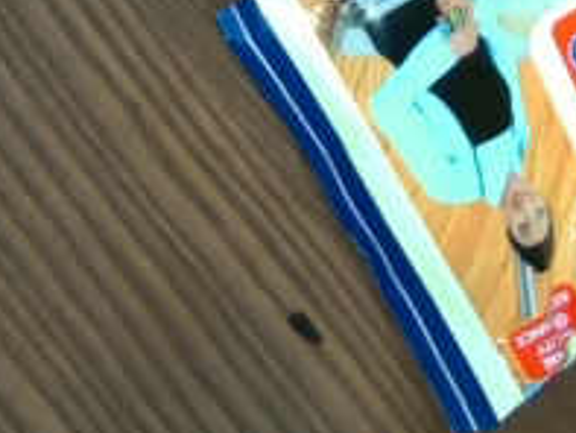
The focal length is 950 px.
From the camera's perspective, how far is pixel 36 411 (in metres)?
0.265

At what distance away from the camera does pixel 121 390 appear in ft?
0.885

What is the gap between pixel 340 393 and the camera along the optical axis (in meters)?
0.287

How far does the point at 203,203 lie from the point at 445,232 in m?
0.066

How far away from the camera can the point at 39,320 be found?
0.259 metres

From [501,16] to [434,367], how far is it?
99 millimetres

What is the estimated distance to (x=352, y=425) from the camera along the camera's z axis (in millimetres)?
290

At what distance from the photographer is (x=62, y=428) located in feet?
0.881

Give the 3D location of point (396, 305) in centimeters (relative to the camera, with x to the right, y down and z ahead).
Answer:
(3.0, 2.4, 26.9)

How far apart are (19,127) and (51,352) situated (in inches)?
2.48

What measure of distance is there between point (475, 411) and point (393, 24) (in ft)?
0.361

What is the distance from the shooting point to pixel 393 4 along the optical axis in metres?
0.238

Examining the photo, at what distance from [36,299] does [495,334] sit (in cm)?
12.4

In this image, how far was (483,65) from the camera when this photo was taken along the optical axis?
248mm

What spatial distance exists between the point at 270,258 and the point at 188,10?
73 millimetres

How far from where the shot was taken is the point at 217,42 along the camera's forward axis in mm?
252

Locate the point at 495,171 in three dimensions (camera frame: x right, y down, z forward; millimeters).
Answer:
(54, -12, 251)

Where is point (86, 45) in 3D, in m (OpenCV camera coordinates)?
(-0.053, -0.045, 0.244)
